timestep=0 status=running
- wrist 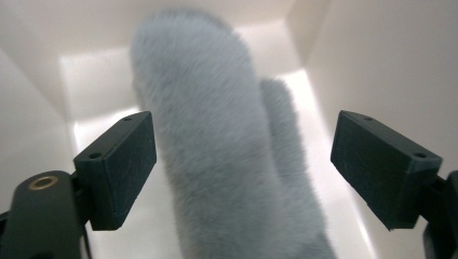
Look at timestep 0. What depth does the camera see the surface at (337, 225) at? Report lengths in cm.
Approx. 20.2 cm
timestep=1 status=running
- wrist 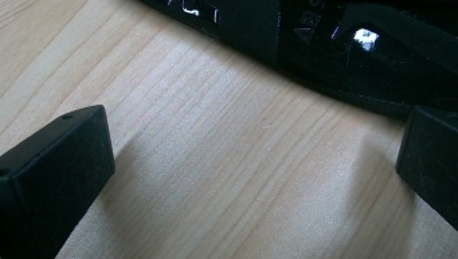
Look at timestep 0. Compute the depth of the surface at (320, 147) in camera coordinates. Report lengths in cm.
Approx. 21.7 cm
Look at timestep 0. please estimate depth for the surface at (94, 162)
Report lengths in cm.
Approx. 6.9 cm
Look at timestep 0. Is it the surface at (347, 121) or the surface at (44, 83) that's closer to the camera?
The surface at (347, 121)
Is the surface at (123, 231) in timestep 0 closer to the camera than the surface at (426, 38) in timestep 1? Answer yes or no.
No
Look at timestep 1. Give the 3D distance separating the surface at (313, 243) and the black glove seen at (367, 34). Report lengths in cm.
Approx. 7.3 cm
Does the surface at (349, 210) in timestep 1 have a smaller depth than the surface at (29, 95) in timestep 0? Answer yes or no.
Yes
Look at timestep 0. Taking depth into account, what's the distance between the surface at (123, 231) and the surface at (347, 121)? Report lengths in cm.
Approx. 16.6 cm
